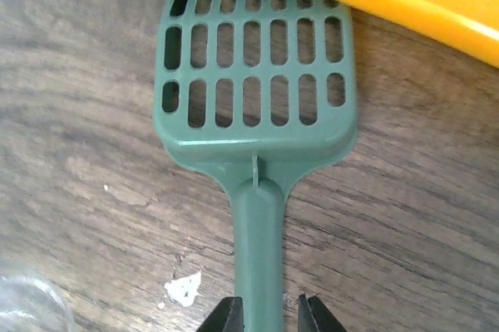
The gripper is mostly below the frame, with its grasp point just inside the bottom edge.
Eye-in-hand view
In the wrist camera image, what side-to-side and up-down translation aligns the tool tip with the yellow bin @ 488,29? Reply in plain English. 7.6 centimetres right and 7.8 centimetres up, then it's aligned.
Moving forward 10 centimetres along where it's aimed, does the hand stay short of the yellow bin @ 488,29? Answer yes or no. no
